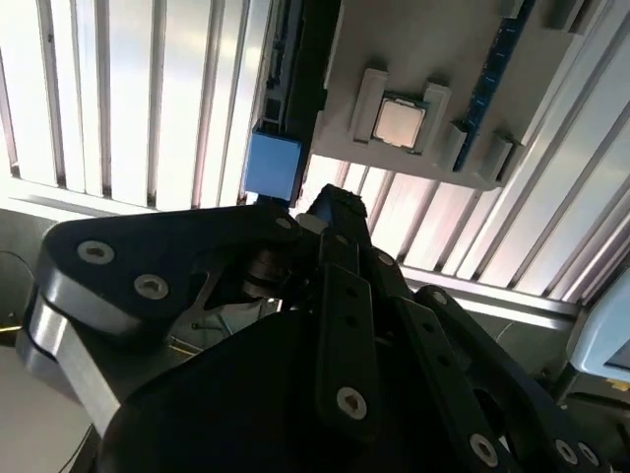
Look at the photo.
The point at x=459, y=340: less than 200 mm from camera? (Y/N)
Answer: Y
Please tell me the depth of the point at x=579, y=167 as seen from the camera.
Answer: 326 mm
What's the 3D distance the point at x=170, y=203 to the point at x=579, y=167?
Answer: 356 mm
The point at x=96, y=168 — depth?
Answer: 340 mm
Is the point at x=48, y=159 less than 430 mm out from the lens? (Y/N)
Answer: Y
